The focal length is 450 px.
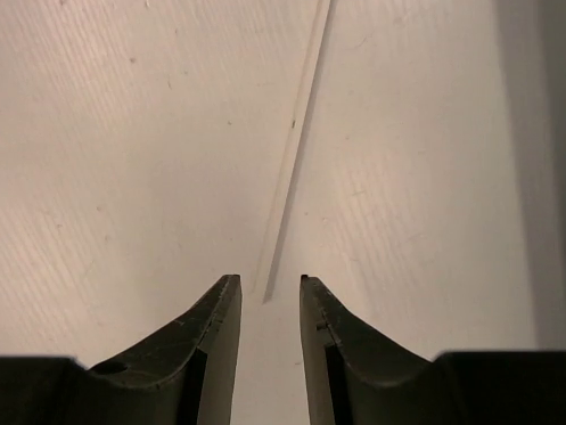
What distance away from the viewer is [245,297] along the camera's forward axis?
24.4 centimetres

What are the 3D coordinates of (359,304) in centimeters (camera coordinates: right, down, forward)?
(4.1, 4.9, 24.1)

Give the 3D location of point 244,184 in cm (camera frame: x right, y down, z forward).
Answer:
(-1.9, -1.4, 22.4)

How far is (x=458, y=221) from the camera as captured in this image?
0.226 metres

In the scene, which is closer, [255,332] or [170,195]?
[170,195]

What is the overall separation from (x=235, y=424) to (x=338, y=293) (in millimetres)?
110

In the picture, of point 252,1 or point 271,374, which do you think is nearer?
point 252,1

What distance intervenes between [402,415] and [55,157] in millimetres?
226

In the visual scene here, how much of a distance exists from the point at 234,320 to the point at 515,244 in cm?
16.4

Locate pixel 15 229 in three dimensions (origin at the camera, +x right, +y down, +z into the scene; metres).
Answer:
(-0.145, 0.009, 0.237)

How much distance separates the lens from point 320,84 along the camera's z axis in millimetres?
208

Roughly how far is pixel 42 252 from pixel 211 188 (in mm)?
103

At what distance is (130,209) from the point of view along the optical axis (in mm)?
230

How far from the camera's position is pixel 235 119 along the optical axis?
0.214 meters

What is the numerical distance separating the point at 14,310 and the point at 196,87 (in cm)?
16.9

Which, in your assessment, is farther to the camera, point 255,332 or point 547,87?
point 255,332

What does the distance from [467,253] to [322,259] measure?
0.074m

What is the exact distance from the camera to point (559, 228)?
0.738 feet

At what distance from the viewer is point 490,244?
229 mm

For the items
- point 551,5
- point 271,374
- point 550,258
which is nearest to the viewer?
point 551,5

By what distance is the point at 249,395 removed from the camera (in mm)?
264

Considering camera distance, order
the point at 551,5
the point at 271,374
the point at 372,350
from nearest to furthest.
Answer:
the point at 372,350 → the point at 551,5 → the point at 271,374

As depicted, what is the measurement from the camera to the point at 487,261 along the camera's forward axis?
23.2cm
